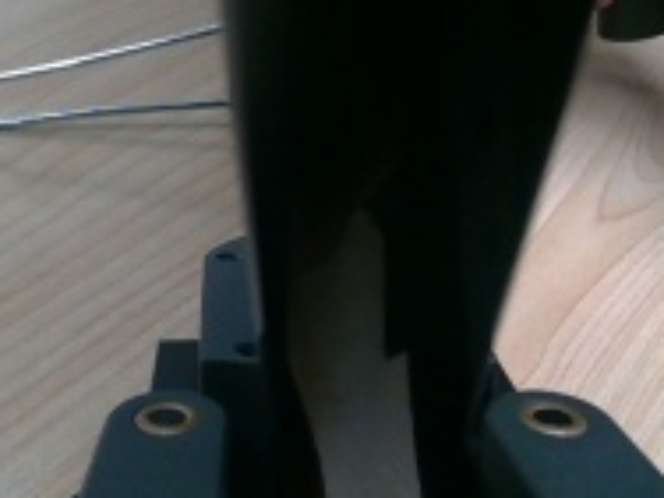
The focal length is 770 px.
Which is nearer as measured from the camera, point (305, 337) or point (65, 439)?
point (305, 337)

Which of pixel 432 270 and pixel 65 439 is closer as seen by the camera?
pixel 432 270

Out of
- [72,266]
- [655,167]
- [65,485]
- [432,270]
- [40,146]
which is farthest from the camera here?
[655,167]

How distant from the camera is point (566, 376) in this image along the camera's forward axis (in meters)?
0.195

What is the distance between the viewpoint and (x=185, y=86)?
224 mm

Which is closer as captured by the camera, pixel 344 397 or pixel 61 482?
pixel 344 397

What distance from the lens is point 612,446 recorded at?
0.073 meters

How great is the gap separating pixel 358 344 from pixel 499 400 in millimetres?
27

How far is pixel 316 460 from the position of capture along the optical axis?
0.229 ft

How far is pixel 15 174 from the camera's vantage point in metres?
0.182

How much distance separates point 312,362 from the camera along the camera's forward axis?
61 mm

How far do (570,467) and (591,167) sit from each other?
0.205m

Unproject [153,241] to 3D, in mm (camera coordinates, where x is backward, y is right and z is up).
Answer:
(-182, -43, 2)

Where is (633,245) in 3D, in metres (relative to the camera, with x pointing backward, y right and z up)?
(-0.239, 0.088, 0.001)

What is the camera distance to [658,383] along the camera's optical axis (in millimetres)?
204

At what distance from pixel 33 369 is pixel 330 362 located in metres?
0.109

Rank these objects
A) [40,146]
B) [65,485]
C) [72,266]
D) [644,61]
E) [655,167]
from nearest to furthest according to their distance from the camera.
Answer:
[65,485] < [72,266] < [40,146] < [655,167] < [644,61]

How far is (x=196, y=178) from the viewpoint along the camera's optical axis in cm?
20.0

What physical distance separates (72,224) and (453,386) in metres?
0.135

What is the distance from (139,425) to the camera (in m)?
0.072

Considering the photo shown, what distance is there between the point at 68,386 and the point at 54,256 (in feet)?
0.113

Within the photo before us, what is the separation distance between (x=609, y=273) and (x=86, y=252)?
145 mm

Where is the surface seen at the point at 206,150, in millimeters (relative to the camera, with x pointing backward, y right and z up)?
(-209, -35, 27)
